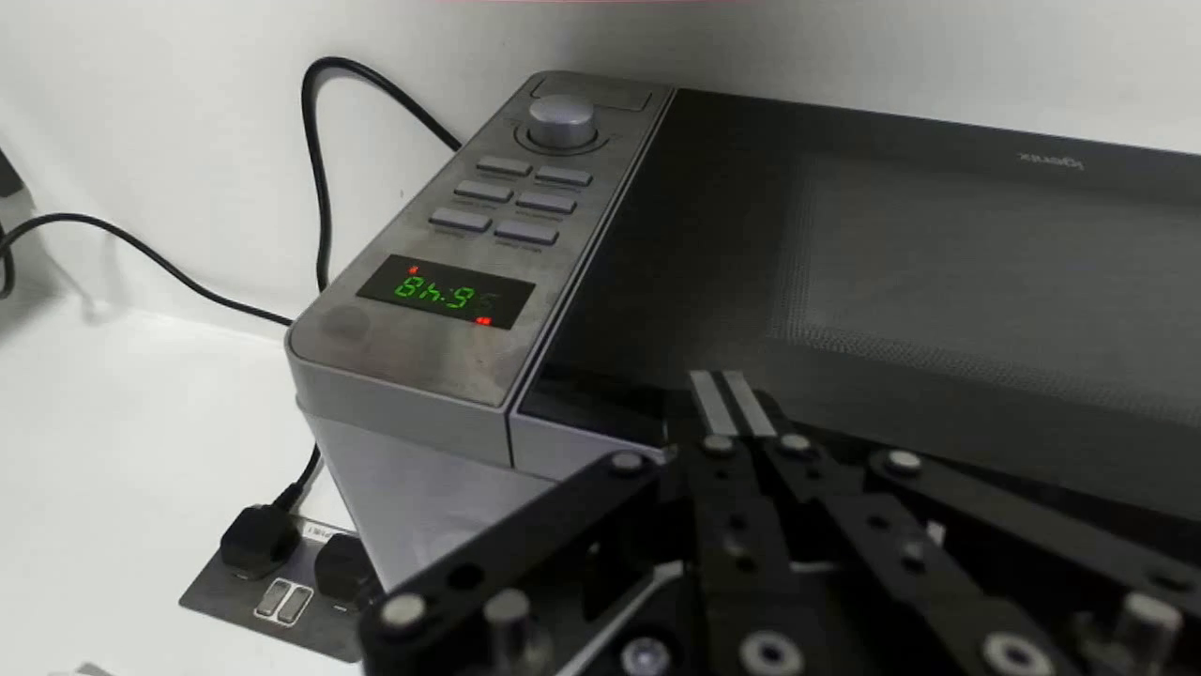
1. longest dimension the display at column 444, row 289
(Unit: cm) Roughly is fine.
5 cm
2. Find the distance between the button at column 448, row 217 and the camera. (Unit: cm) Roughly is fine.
25 cm
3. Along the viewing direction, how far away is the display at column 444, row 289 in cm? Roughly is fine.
22 cm
